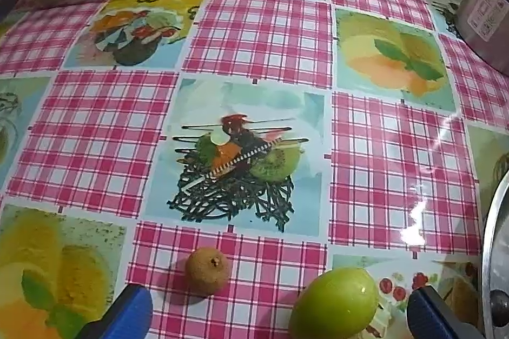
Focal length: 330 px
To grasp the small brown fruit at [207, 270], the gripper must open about 2.5 cm.
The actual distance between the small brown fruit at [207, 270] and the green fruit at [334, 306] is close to 6.8 cm.
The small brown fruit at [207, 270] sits 17.1 cm from the camera.
